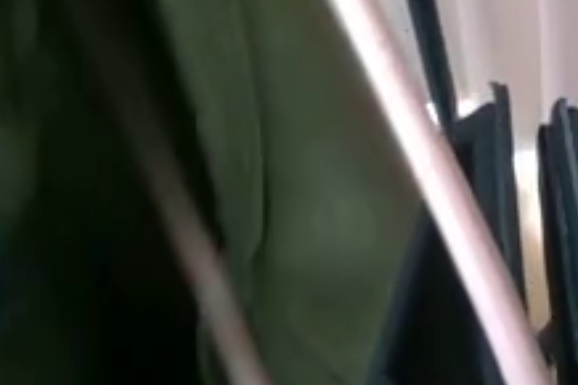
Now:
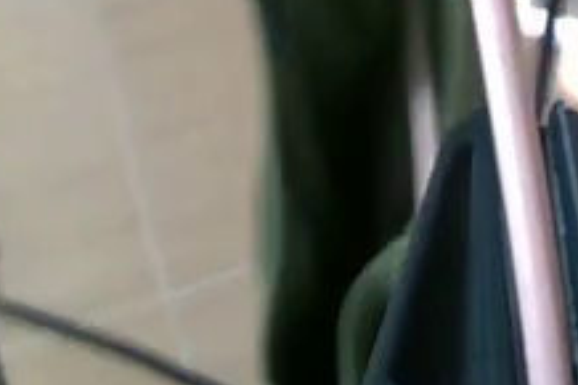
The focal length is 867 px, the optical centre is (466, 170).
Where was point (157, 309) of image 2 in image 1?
out of view
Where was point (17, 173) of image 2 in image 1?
out of view
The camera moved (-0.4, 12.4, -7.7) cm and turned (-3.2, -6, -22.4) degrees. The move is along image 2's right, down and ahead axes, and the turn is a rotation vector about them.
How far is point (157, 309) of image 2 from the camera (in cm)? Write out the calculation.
Same point in image 1: out of view, so can't triangulate
Depth ≈ 128.9 cm
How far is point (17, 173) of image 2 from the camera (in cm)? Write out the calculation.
Same point in image 1: out of view, so can't triangulate
Depth ≈ 144.8 cm
